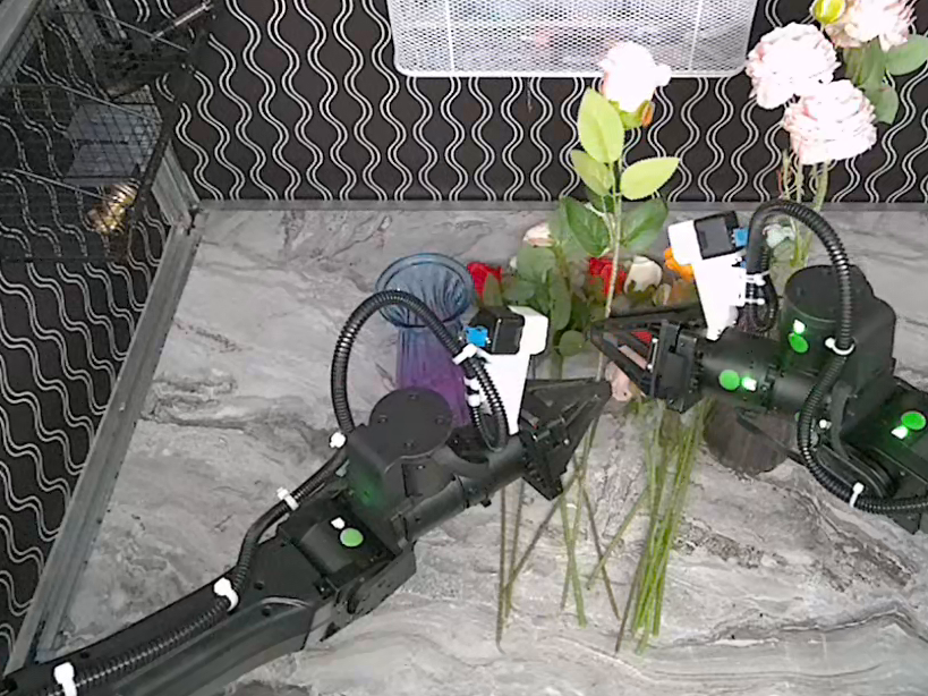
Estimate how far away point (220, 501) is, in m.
0.94
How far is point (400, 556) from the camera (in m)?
0.58
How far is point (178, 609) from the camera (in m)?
0.51
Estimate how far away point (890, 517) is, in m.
0.55
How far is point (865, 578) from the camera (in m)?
0.89
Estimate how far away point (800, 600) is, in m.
0.87
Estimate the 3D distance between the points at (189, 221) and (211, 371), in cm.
29.8
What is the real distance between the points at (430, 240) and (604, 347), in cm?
56.9
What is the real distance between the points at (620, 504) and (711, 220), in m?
0.43
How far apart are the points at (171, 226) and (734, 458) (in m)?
0.88
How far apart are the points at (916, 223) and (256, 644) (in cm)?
104.6
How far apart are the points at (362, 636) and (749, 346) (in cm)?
51.0
